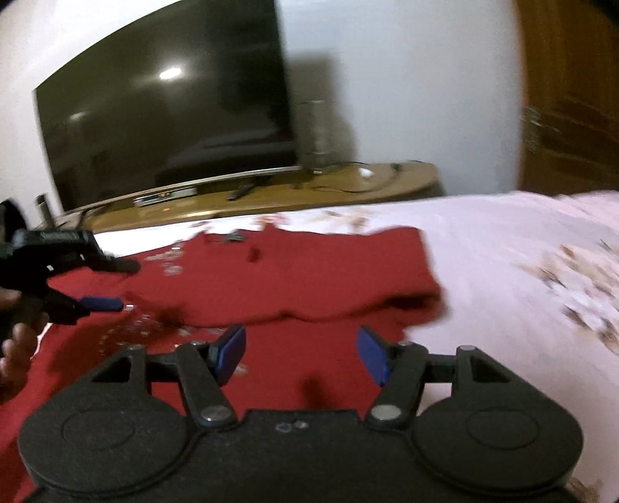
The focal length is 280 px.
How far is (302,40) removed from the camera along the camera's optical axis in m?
0.926

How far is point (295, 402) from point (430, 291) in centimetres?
18.2

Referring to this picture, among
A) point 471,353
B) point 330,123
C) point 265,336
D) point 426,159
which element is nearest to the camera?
point 471,353

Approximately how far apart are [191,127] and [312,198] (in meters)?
0.500

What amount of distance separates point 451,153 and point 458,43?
1.767 ft

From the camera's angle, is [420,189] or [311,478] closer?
[311,478]

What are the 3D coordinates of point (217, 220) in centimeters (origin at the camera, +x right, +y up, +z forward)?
(-17.0, 8.3, 55.4)

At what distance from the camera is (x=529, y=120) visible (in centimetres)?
86.1

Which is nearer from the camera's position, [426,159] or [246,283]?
[246,283]

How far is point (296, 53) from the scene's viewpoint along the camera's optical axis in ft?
3.138

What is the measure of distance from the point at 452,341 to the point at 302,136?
0.947 metres

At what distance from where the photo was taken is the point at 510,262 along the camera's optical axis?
323 mm

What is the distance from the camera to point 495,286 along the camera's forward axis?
29.2 centimetres

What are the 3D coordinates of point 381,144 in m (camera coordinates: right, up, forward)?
(0.346, 0.514, 1.150)

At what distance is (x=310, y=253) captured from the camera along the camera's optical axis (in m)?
0.384

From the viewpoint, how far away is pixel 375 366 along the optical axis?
0.101m

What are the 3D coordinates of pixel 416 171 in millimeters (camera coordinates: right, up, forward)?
(455, 362, 1041)

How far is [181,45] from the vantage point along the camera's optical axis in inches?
27.81

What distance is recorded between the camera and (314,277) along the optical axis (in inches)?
13.23

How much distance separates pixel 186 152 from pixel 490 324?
3.356 feet

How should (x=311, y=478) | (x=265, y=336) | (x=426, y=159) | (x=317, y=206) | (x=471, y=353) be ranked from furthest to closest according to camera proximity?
(x=426, y=159), (x=317, y=206), (x=265, y=336), (x=471, y=353), (x=311, y=478)

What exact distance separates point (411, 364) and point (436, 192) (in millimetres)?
1340

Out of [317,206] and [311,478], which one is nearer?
[311,478]
